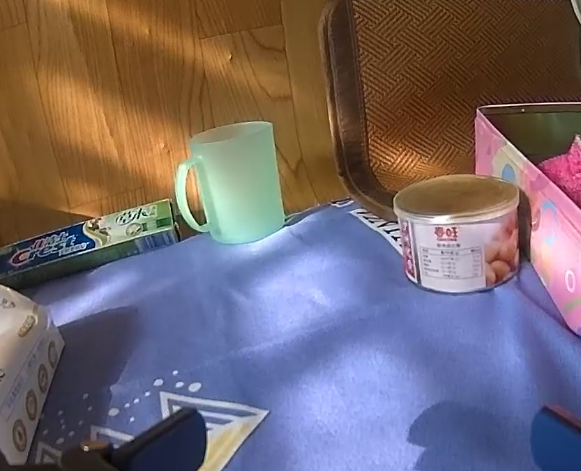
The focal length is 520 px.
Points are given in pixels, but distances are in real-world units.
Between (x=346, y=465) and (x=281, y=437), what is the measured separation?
38mm

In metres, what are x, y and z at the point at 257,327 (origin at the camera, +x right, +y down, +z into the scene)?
(-0.022, 0.058, 0.329)

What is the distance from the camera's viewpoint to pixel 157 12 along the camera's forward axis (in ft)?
1.597

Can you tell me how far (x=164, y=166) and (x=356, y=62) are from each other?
0.232 meters

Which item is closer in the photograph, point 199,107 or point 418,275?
point 418,275

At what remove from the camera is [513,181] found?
0.359 m

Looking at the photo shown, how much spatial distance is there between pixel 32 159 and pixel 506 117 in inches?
19.69

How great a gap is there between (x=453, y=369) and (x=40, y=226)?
470 mm

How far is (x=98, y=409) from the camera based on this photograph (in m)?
0.279

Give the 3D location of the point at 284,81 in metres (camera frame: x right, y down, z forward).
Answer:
(-0.010, -0.167, 0.548)

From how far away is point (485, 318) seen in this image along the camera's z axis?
28.7 centimetres

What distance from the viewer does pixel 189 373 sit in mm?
296

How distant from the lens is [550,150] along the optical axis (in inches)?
19.54

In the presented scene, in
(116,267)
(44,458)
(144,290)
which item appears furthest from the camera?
(116,267)

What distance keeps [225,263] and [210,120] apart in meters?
0.186

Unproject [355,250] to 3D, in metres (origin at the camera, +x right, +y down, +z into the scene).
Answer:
(0.051, 0.012, 0.403)

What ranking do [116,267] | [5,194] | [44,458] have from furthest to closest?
[5,194]
[116,267]
[44,458]

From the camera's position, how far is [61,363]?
13.04 inches

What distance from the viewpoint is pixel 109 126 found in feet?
1.712

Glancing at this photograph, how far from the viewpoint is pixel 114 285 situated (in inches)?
17.24

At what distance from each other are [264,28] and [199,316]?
32.1cm

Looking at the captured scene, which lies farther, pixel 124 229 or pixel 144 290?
pixel 124 229

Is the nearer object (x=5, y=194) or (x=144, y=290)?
(x=144, y=290)
